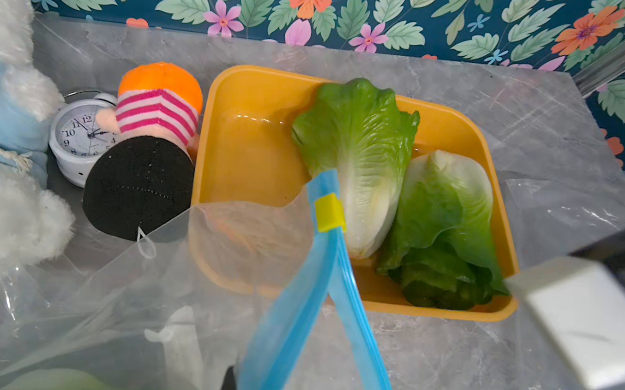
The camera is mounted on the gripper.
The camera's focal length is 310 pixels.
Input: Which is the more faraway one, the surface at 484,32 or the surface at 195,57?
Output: The surface at 484,32
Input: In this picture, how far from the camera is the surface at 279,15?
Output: 18.9 inches
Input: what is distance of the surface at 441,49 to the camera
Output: 24.0 inches
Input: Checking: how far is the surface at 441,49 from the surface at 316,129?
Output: 14.3 inches
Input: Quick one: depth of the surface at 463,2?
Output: 21.2 inches
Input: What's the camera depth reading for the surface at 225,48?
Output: 18.0 inches
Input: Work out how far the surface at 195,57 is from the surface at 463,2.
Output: 16.4 inches
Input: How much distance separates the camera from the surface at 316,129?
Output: 14.5 inches
